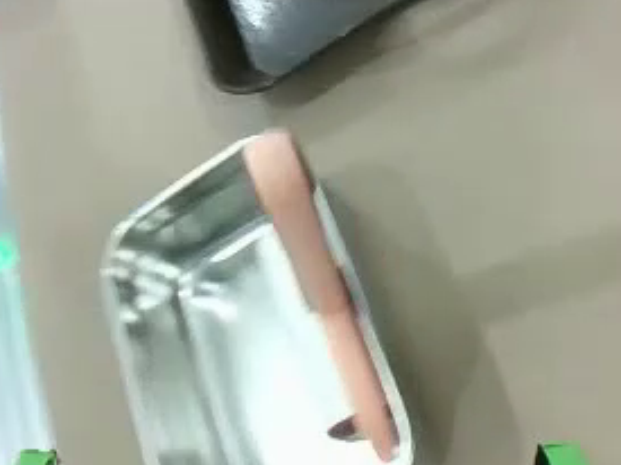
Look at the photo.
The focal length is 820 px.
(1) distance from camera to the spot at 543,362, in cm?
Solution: 34.3 centimetres
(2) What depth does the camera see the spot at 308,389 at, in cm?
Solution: 39.9 centimetres
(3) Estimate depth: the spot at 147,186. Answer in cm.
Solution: 49.4 centimetres
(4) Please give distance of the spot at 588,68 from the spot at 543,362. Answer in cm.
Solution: 14.0 centimetres
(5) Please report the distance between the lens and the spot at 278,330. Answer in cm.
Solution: 41.7 centimetres
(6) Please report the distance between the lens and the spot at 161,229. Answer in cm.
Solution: 42.0 centimetres
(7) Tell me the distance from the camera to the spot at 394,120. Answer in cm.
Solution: 41.7 centimetres
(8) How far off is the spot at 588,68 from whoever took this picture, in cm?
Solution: 37.0 centimetres
